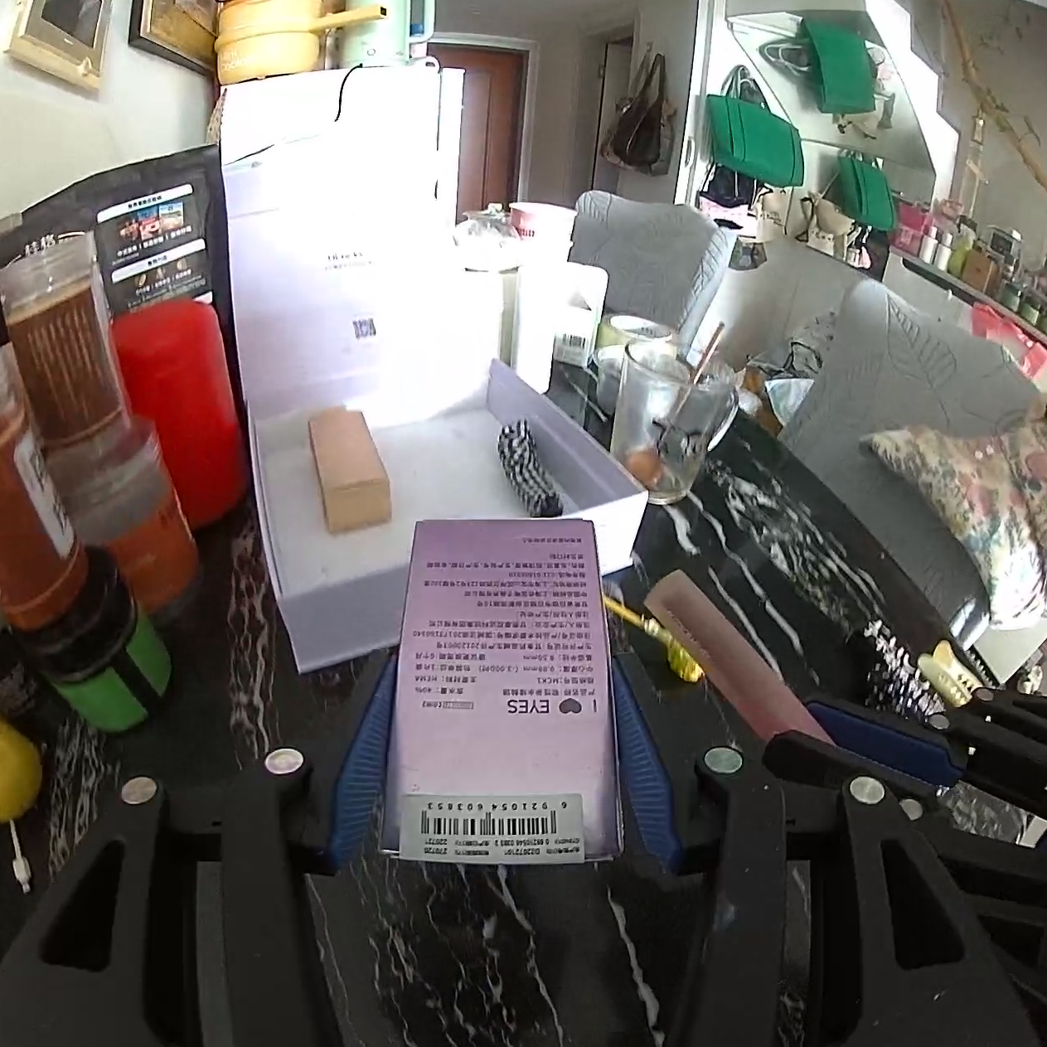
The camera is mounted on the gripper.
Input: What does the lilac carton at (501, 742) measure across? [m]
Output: 0.048 metres.
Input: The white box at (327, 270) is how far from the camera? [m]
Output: 0.407 metres.
